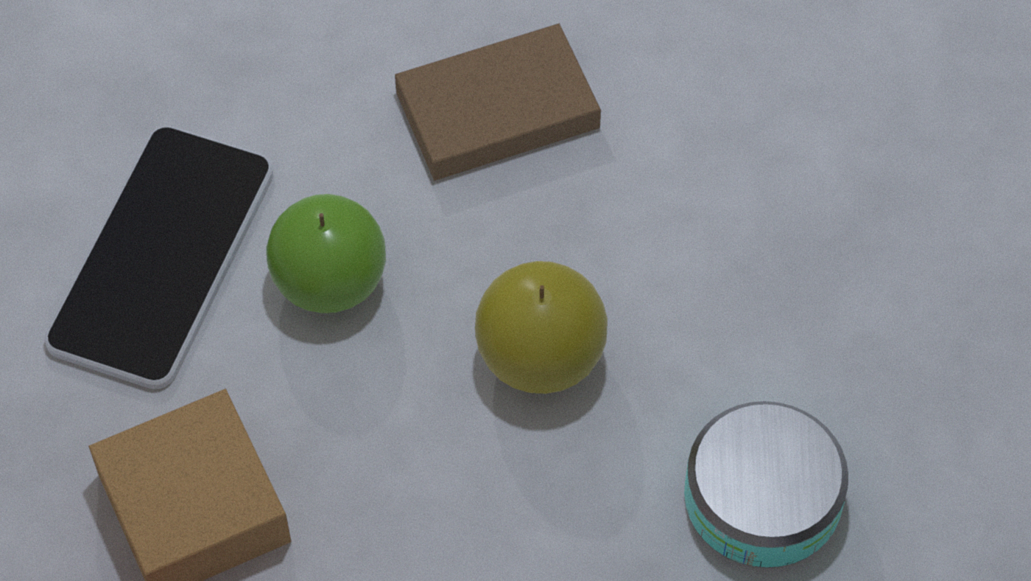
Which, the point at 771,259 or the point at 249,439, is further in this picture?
the point at 771,259

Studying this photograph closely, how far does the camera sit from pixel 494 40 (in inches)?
57.28

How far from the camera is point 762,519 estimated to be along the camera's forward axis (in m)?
1.260

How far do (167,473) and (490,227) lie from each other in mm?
245

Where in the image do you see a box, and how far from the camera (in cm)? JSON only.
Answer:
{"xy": [191, 492], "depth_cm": 126.6}

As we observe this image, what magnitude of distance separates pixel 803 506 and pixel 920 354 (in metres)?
0.137

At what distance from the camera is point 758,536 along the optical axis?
4.119 ft

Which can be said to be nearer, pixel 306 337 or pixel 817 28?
pixel 306 337

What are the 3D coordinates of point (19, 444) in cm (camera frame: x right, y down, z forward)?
(-27.0, 8.4, 132.0)

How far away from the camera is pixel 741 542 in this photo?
1259 mm

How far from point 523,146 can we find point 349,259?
149 millimetres

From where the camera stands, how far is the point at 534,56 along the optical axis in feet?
4.673

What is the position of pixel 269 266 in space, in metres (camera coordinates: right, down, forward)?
(-0.135, -0.013, 1.334)

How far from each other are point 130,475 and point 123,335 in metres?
0.105

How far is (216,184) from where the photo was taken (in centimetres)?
139.4

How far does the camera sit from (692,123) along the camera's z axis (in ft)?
4.676

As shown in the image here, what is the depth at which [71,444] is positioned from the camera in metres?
1.320

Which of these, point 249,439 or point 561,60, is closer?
point 249,439

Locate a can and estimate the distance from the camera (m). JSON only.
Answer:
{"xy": [766, 484], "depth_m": 1.270}
